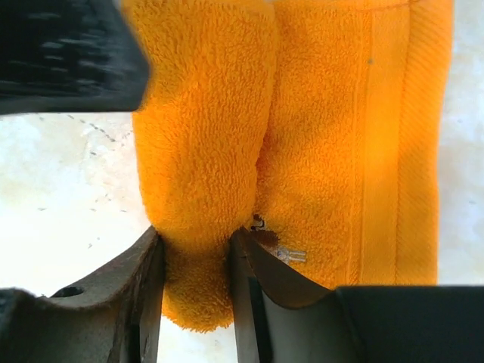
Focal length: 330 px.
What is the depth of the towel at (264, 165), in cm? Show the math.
Actual size: about 12.1 cm
Opposite edges: (138, 165), (435, 165)
Apparent size = 435 - 138 = 297 px
Distance = focal length * actual size / apparent size = 330 * 12.1 / 297 = 13.4 cm
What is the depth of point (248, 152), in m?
0.124
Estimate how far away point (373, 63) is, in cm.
12.8
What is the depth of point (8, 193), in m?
0.165
